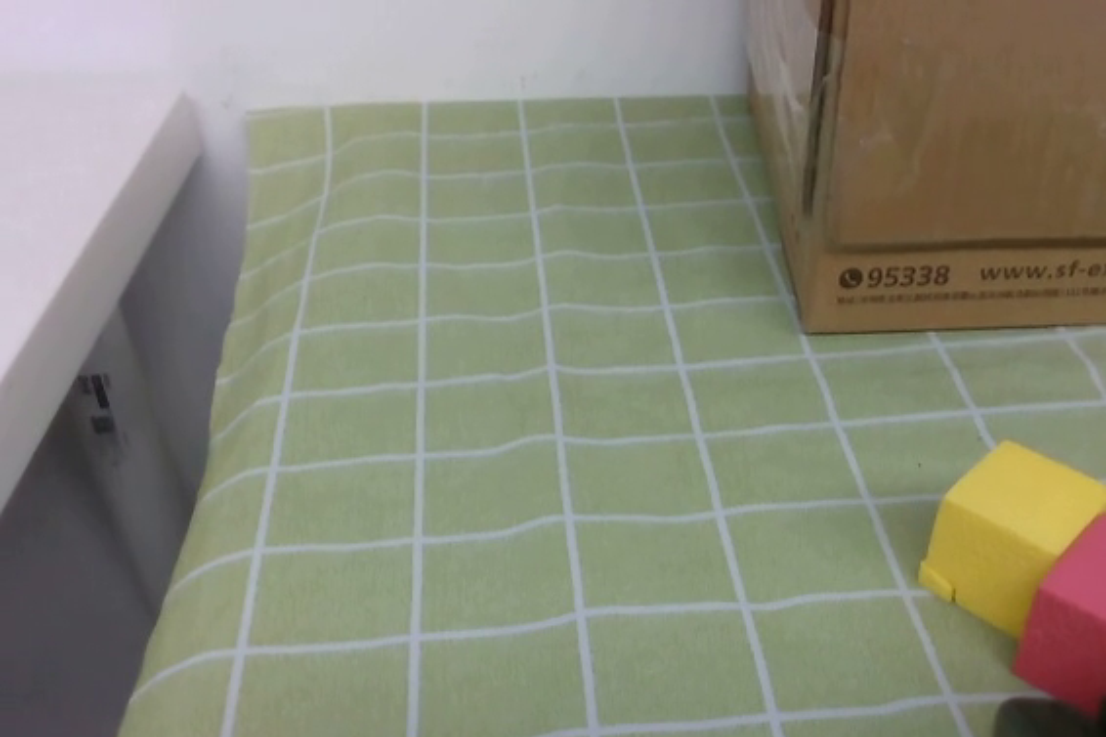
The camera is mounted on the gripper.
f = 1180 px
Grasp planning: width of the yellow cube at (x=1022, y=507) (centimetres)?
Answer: I'd estimate 3.4 centimetres.
